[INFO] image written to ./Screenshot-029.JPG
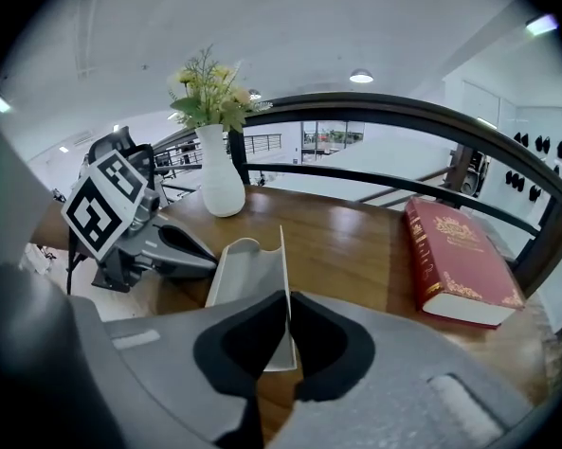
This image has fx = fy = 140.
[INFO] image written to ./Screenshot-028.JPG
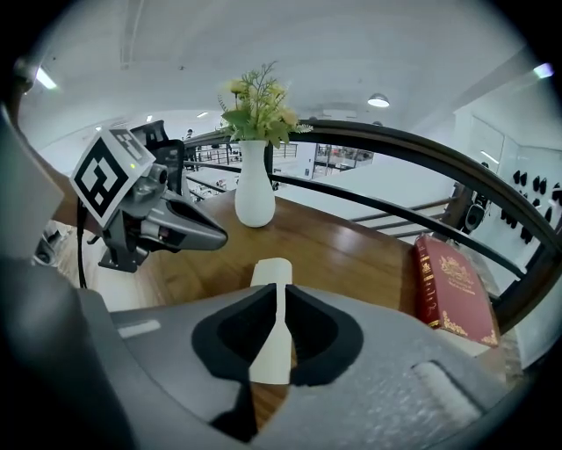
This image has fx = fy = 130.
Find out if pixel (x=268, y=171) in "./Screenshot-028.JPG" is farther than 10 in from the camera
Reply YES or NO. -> YES
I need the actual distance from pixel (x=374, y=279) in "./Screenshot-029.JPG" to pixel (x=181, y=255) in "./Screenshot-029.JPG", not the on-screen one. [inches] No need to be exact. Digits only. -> 10
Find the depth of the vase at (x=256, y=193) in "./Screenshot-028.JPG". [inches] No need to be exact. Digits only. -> 11
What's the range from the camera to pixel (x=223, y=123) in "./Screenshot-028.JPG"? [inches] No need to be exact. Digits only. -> 9
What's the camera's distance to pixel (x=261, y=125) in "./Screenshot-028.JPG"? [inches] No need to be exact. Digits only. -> 8
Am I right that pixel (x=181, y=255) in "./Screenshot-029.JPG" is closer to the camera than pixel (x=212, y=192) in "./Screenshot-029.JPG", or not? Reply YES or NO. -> YES
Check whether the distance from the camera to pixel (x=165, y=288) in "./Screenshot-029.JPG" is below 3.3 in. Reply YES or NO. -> NO
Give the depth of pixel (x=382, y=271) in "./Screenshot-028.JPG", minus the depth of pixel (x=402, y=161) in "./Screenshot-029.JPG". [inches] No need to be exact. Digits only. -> -43
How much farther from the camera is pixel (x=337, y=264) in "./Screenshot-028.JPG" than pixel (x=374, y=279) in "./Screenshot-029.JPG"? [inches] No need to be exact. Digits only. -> 3
